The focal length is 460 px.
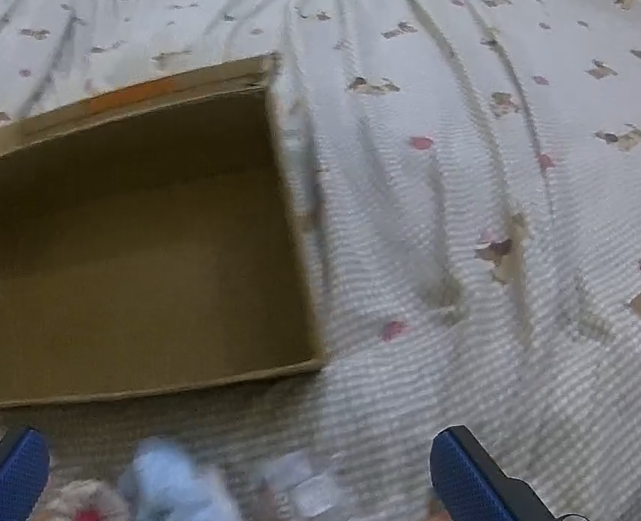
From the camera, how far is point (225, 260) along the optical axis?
0.360 metres

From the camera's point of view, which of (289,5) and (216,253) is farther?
(289,5)

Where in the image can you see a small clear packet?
(306, 492)

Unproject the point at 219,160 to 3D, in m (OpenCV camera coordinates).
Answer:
(-0.080, -0.082, 0.362)

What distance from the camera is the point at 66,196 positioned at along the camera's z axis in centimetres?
35.3

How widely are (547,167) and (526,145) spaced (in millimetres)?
51

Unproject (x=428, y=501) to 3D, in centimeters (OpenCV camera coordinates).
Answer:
(7.1, 14.2, 24.5)

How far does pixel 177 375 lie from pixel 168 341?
2.9cm

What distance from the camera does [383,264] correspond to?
37.8 cm

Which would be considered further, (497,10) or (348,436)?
(497,10)

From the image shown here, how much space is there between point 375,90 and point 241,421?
0.406 metres

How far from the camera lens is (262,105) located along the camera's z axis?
0.997 ft

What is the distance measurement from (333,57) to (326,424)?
512 millimetres

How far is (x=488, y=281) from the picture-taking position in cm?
33.5

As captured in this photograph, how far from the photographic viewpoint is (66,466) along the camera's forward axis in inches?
10.56

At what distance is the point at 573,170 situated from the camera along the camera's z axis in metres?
0.406

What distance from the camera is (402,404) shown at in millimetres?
278

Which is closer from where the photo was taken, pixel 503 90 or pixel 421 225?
pixel 421 225

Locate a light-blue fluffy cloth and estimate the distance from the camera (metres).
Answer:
(179,514), 0.211 metres
